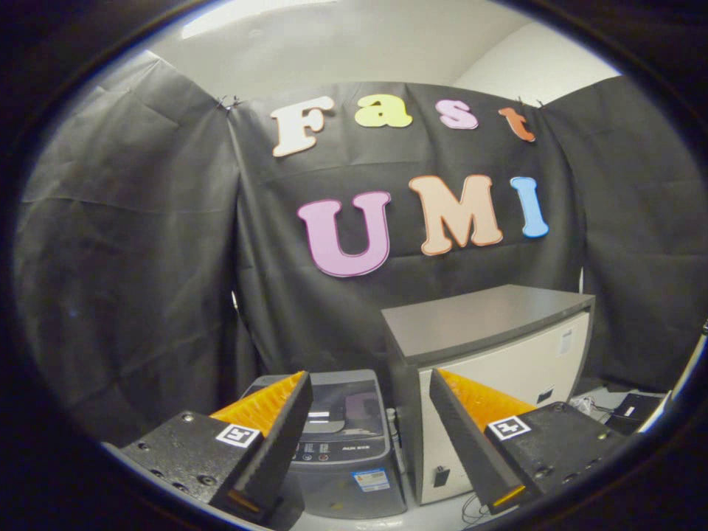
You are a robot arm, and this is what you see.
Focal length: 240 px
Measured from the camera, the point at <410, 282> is 29 in away.
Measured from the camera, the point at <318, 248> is 30 in away.
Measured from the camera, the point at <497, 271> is 29 in away.
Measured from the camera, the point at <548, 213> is 28 in away.
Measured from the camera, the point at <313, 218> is 30 in away.
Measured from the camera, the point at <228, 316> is 28 in away.
